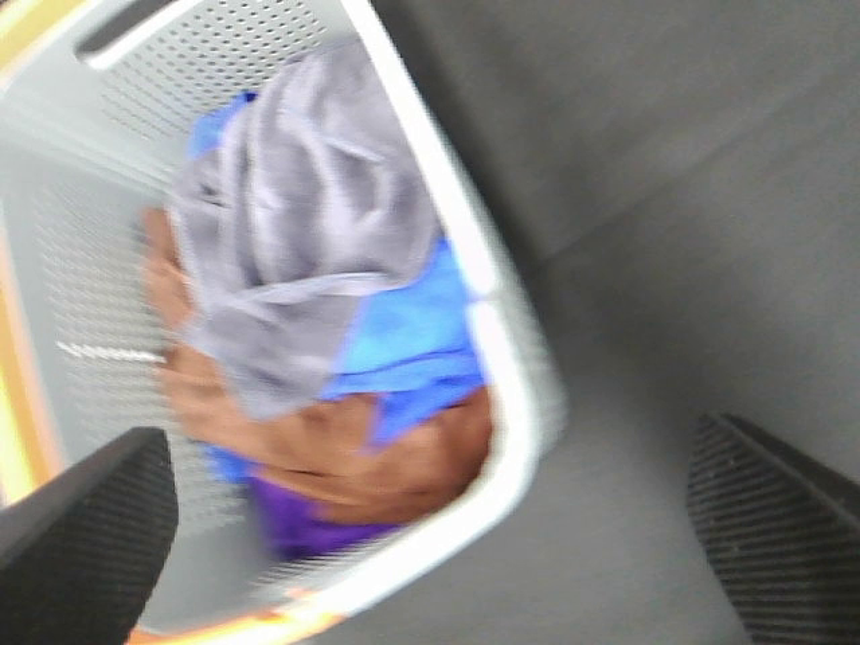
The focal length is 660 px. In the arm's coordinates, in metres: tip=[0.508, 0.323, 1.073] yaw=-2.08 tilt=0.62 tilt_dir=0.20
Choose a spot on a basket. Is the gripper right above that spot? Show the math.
Basket: pixel (518, 390)
Spot straight below the gripper: (638, 391)
Gap right in the picture ≈ -0.024 m
Gap up in the picture ≈ 0.007 m
Picture right, in the arm's axes = (cos(yaw), sin(yaw)) = (cos(-2.08), sin(-2.08)) = (-0.487, -0.873)
Picture up, in the arm's axes = (-sin(yaw), cos(yaw)) = (0.873, -0.487)
Move = gap right * picture right + gap up * picture up = -0.024 * (-0.487, -0.873) + 0.007 * (0.873, -0.487) = (0.018, 0.018) m
Target = tip + move = (0.508, 0.323) + (0.018, 0.018) = (0.526, 0.341) m
Distance to move = sqrt(0.018^2 + 0.018^2) = 0.025 m
Lined up (within 0.02 m)? 0.025 >= 0.02, so no
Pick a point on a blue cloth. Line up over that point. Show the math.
Blue cloth: pixel (410, 329)
Spot straight below the gripper: (638, 391)
Gap right in the picture ≈ -0.134 m
Gap up in the picture ≈ 0.036 m
Picture right, in the arm's axes = (cos(yaw), sin(yaw)) = (cos(-2.08), sin(-2.08)) = (-0.487, -0.873)
Picture up, in the arm's axes = (-sin(yaw), cos(yaw)) = (0.873, -0.487)
Move = gap right * picture right + gap up * picture up = -0.134 * (-0.487, -0.873) + 0.036 * (0.873, -0.487) = (0.097, 0.099) m
Target = tip + move = (0.508, 0.323) + (0.097, 0.099) = (0.605, 0.422) m
Distance to move = sqrt(0.097^2 + 0.099^2) = 0.139 m
Already lined up (within 0.02 m)? 0.139 >= 0.02, so no
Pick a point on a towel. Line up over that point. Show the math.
Towel: pixel (289, 229)
Spot straight below the gripper: (638, 391)
Gap right in the picture ≈ -0.216 m
Gap up in the picture ≈ 0.104 m
Picture right, in the arm's axes = (cos(yaw), sin(yaw)) = (cos(-2.08), sin(-2.08)) = (-0.487, -0.873)
Picture up, in the arm's axes = (-sin(yaw), cos(yaw)) = (0.873, -0.487)
Move = gap right * picture right + gap up * picture up = -0.216 * (-0.487, -0.873) + 0.104 * (0.873, -0.487) = (0.196, 0.138) m
Target = tip + move = (0.508, 0.323) + (0.196, 0.138) = (0.704, 0.461) m
Distance to move = sqrt(0.196^2 + 0.138^2) = 0.240 m
Already lined up (within 0.02 m)? 0.240 >= 0.02, so no
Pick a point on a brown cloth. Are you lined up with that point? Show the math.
Brown cloth: pixel (351, 458)
Spot straight below the gripper: (638, 391)
Gap right in the picture ≈ -0.164 m
Gap up in the picture ≈ -0.046 m
Picture right, in the arm's axes = (cos(yaw), sin(yaw)) = (cos(-2.08), sin(-2.08)) = (-0.487, -0.873)
Picture up, in the arm's axes = (-sin(yaw), cos(yaw)) = (0.873, -0.487)
Move = gap right * picture right + gap up * picture up = -0.164 * (-0.487, -0.873) + (-0.046) * (0.873, -0.487) = (0.040, 0.166) m
Target = tip + move = (0.508, 0.323) + (0.040, 0.166) = (0.548, 0.489) m
Distance to move = sqrt(0.040^2 + 0.166^2) = 0.171 m
Lined up (within 0.02 m)? 0.171 >= 0.02, so no
